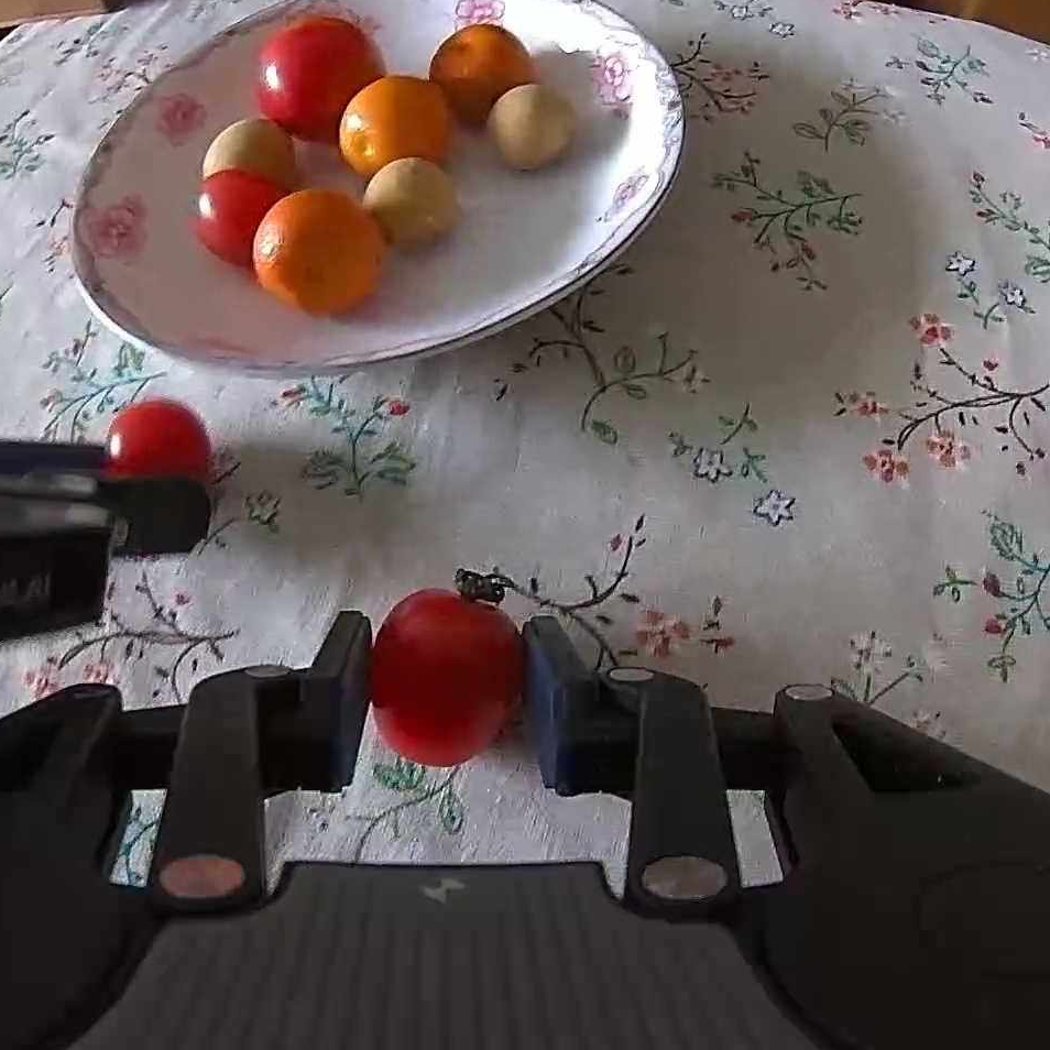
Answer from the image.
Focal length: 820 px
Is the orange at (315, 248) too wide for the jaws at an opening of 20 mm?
Yes
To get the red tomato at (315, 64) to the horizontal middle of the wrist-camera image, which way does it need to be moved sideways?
Right
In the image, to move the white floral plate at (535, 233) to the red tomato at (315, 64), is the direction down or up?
Up
